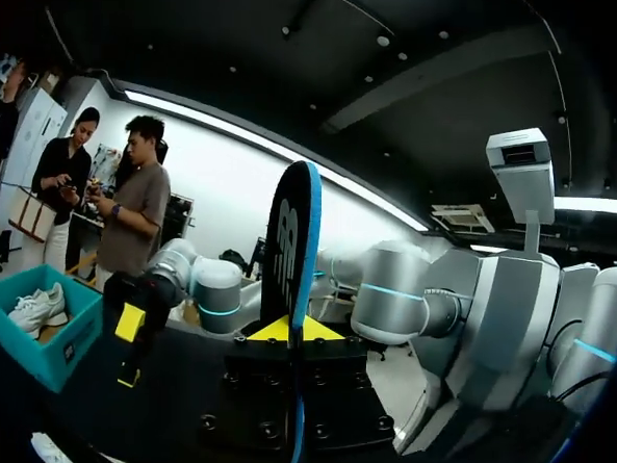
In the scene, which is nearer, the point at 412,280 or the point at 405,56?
the point at 412,280

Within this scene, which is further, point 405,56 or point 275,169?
point 275,169

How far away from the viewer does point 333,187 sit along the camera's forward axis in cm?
365.0

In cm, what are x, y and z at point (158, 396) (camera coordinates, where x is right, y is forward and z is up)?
(-38.3, 34.6, -43.3)

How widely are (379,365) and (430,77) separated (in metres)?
3.476

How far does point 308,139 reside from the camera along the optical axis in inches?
120.69

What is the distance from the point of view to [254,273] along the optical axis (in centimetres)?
277.7

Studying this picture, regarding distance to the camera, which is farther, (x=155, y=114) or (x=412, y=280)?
(x=155, y=114)

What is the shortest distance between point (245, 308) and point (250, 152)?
2.982 metres

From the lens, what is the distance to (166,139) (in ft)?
8.171

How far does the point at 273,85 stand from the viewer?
8.780 ft

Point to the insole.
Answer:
[292,243]

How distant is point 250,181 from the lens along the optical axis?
3052 mm

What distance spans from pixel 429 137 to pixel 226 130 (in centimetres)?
285.8

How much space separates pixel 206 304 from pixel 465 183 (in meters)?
4.016

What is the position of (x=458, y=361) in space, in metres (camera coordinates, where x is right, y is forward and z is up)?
(0.369, 0.372, -0.314)

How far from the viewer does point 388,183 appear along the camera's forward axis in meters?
3.771

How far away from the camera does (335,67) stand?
6.551 feet
